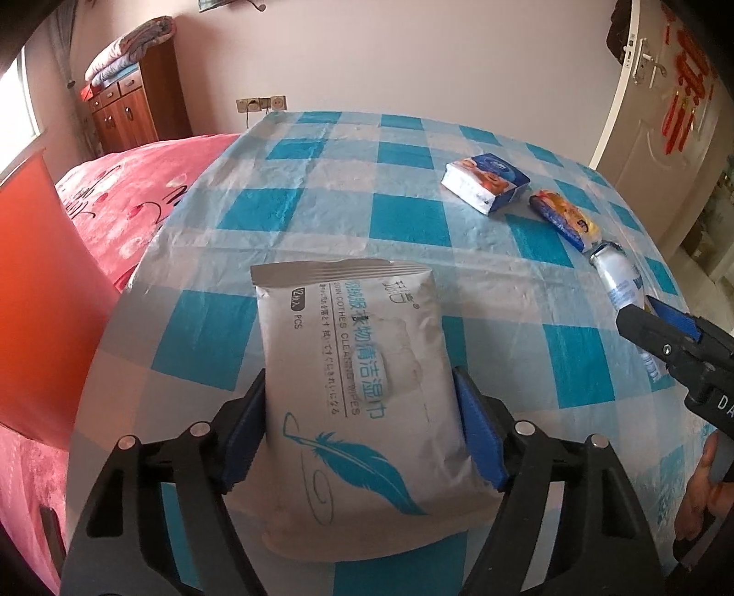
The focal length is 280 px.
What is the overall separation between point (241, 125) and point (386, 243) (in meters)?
1.778

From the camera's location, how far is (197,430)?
0.067 metres

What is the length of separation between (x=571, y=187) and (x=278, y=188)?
1.164 feet

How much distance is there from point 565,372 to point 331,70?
151.1 cm

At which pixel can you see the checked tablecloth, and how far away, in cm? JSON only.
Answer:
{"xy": [403, 216], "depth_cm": 19.9}

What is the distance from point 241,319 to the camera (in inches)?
5.60

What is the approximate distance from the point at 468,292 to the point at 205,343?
0.153 meters

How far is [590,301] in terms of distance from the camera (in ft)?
0.533

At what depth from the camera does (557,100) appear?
0.828 metres

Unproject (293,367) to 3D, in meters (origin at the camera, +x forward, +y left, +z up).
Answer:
(0.104, 0.027, -0.026)

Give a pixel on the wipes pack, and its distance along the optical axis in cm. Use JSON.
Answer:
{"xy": [362, 390], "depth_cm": 10.0}

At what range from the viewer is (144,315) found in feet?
0.454

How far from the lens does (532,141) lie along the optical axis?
106.1cm

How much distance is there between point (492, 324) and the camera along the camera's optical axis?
0.487 feet

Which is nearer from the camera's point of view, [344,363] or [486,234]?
[344,363]

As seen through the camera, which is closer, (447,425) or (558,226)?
(447,425)

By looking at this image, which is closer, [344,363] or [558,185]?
[344,363]

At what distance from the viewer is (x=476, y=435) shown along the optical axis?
8.1 centimetres

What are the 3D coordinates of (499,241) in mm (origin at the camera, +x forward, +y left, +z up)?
(190, -103, 44)
